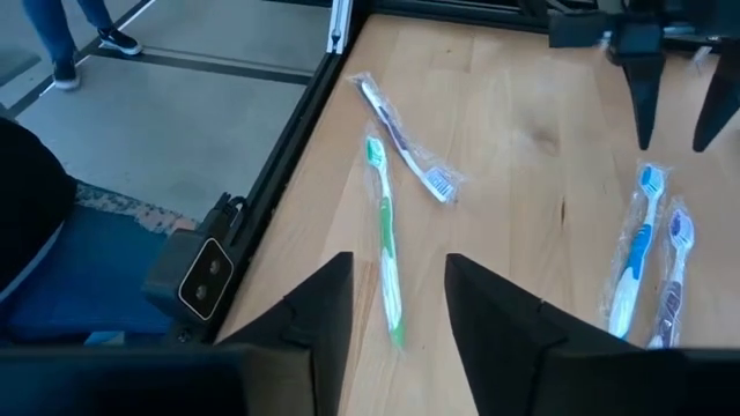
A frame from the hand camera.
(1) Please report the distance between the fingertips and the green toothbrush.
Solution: 17.4 centimeters
